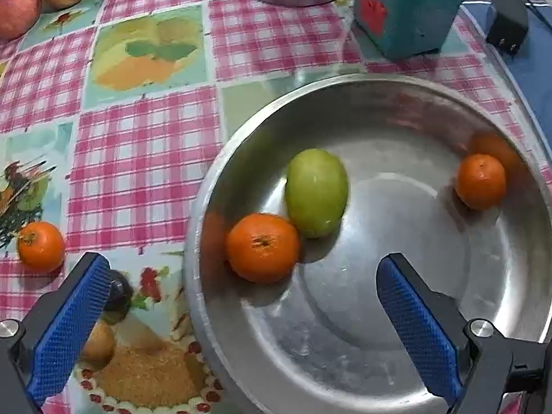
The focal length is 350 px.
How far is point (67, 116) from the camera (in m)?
0.280
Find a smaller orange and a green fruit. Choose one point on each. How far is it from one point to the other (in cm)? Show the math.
Smaller orange: pixel (480, 181), depth ≈ 17.9 cm
Green fruit: pixel (315, 191), depth ≈ 18.3 cm
Difference in the image plane ≈ 11.0 cm
Depth difference = 18.3 - 17.9 = 0.4 cm
Total distance = sqrt(difference in the image plane^2 + depth difference^2) = sqrt(11.0^2 + 0.4^2) = 11.0 cm
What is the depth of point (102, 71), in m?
0.298
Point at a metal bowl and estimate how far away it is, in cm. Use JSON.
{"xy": [355, 364], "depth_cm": 16.5}
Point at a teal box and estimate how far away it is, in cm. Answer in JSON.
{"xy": [409, 10], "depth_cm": 21.7}
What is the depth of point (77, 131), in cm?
27.1
